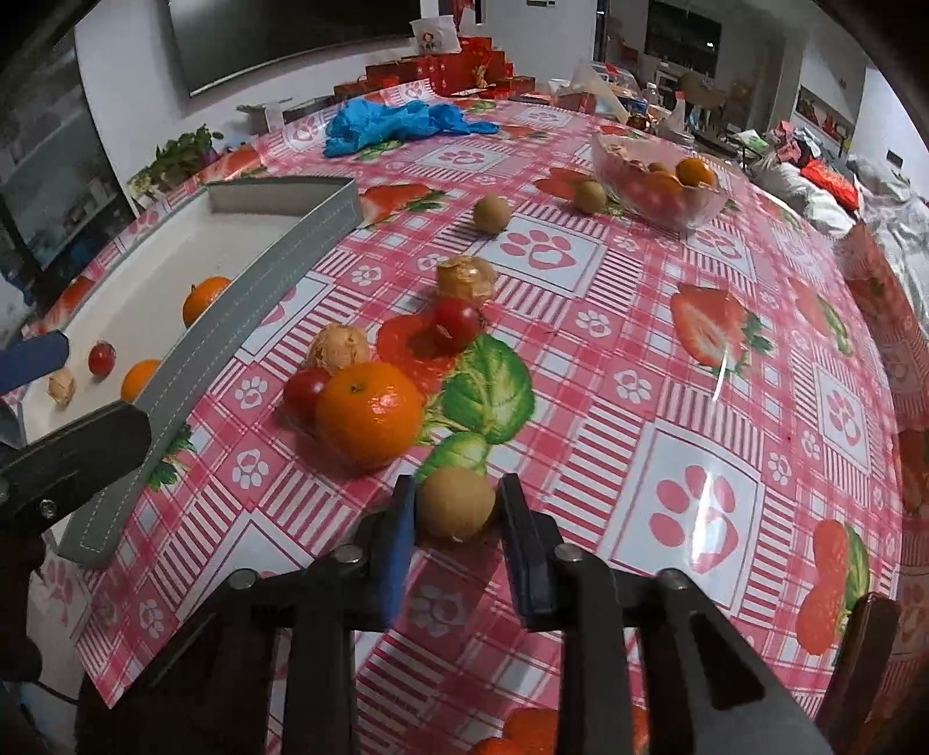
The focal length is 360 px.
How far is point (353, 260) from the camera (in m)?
0.21
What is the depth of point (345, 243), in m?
0.22
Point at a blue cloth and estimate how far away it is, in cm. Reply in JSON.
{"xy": [363, 124], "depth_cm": 34.5}
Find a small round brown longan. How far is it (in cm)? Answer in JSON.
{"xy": [492, 211], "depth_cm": 20.0}
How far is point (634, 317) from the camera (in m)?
0.17
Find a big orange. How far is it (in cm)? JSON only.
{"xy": [369, 410], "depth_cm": 11.5}
